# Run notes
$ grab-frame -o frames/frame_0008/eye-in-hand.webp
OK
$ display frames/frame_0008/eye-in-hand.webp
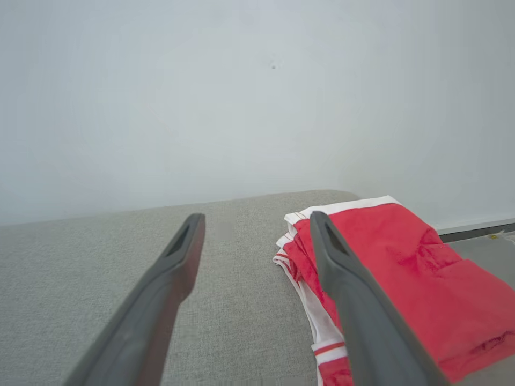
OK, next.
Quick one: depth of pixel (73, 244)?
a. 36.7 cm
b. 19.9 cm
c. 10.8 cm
a

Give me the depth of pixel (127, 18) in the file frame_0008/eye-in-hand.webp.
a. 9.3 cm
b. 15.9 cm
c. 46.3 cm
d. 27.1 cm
c

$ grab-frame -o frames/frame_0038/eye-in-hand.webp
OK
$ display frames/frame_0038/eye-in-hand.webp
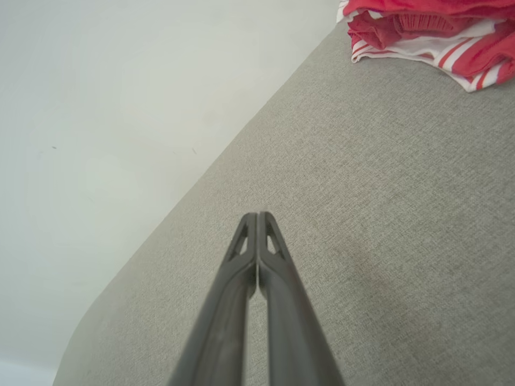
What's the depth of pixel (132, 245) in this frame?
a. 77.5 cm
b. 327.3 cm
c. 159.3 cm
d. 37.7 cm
a

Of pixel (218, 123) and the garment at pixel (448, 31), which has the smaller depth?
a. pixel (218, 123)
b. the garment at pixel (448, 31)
b

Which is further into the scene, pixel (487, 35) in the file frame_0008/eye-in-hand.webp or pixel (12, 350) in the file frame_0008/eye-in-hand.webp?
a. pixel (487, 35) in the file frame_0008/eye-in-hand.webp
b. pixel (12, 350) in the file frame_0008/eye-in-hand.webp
a

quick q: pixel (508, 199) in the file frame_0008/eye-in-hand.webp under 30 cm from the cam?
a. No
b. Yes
a

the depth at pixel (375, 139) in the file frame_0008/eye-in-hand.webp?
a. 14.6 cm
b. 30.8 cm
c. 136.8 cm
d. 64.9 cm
d

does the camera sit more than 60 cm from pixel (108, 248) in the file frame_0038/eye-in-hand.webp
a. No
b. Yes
b

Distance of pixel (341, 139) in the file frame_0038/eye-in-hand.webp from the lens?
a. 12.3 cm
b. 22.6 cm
b

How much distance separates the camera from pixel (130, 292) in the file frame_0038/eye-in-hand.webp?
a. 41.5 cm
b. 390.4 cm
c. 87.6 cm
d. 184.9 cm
a

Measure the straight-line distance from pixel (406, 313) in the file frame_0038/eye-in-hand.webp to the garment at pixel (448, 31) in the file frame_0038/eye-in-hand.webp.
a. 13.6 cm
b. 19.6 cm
b

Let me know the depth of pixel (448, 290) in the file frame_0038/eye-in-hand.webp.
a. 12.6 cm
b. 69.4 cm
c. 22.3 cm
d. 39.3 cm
a

